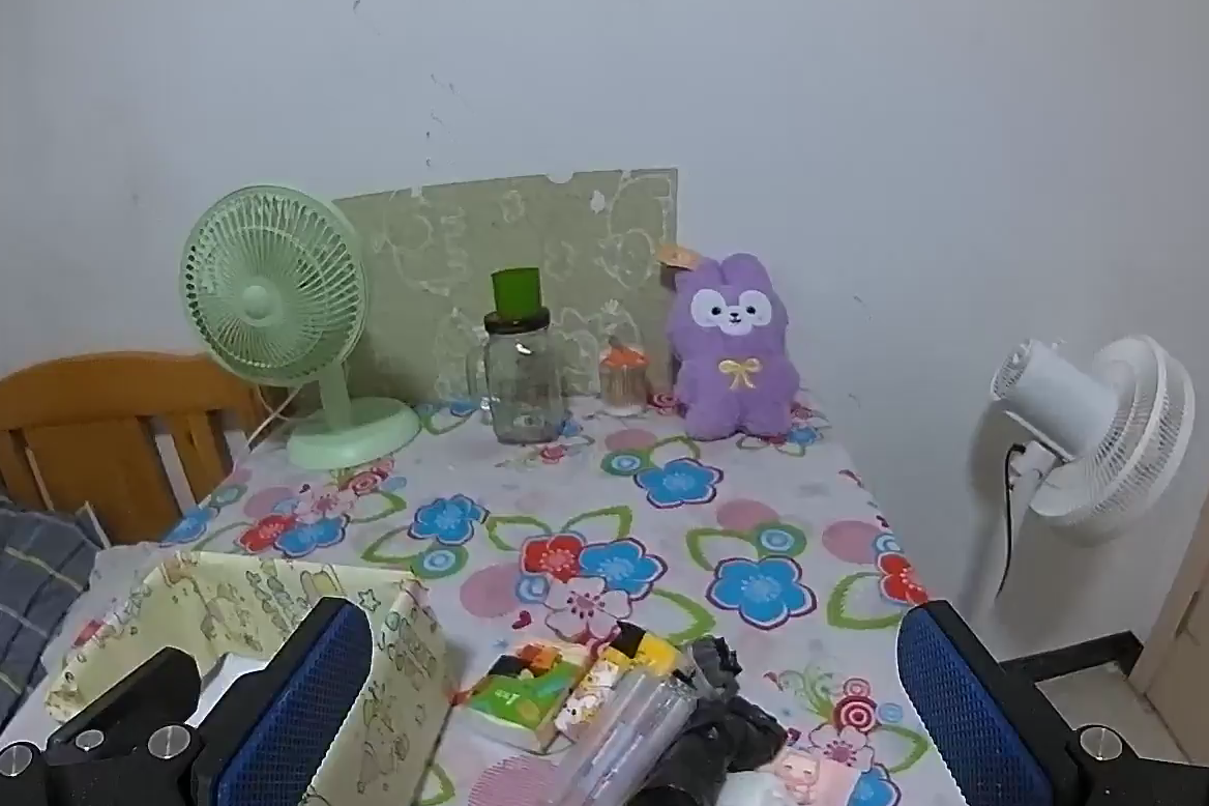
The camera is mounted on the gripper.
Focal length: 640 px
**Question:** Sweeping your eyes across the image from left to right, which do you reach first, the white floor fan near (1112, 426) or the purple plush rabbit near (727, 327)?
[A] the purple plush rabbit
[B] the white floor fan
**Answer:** [A] the purple plush rabbit

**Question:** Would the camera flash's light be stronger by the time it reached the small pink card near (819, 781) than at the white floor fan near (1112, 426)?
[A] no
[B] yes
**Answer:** [B] yes

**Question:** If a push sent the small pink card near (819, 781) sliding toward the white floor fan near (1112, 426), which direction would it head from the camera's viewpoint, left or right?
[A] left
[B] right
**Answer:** [B] right

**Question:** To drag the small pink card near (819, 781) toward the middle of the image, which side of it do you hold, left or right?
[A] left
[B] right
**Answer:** [A] left

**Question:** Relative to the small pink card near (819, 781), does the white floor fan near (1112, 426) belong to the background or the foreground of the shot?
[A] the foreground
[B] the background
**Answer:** [B] the background

